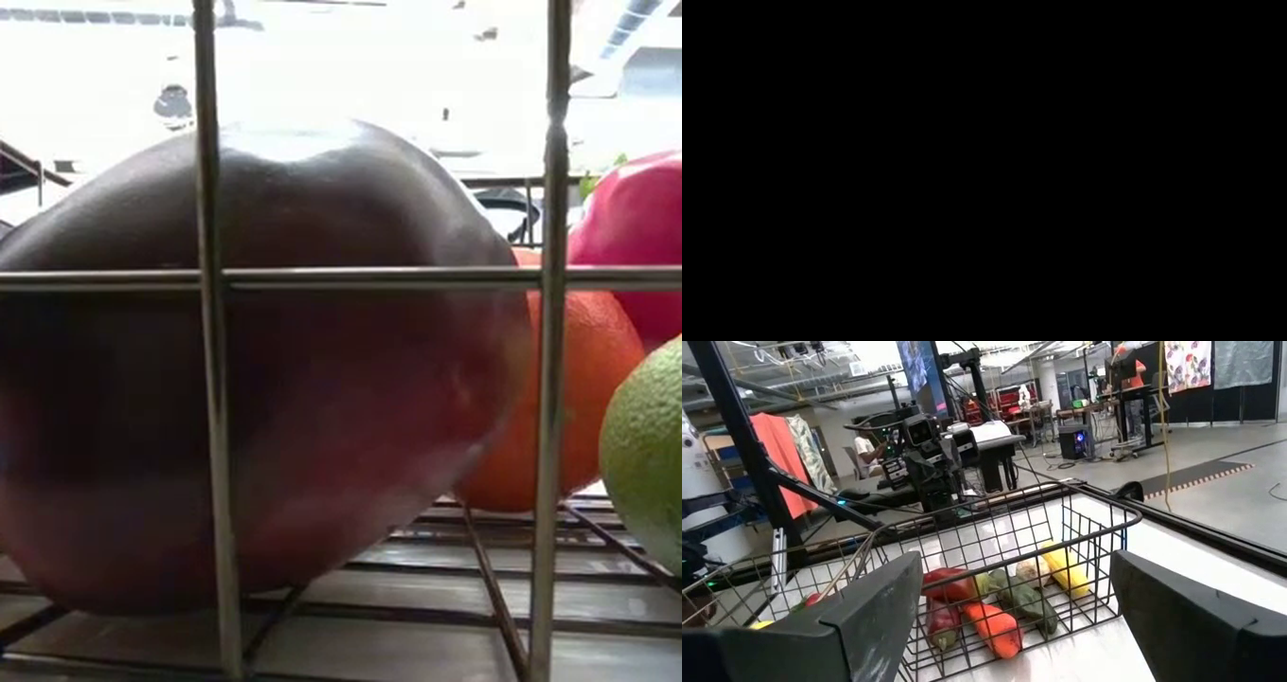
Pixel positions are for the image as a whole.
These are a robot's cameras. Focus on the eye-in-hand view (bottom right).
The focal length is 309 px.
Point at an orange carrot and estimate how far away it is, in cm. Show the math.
Position in the image: (993, 626)
Edges: (981, 637), (1009, 615)
Size in the image = sqrt((1009 - 981)**2 + (637 - 615)**2) = 36 px
Actual size ~ 4.0 cm
Depth = focal length * actual size / size in the image = 309 * 4.0 / 36 = 34.3 cm
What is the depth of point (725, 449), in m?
3.877
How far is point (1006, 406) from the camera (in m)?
5.606
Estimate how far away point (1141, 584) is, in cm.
8.7
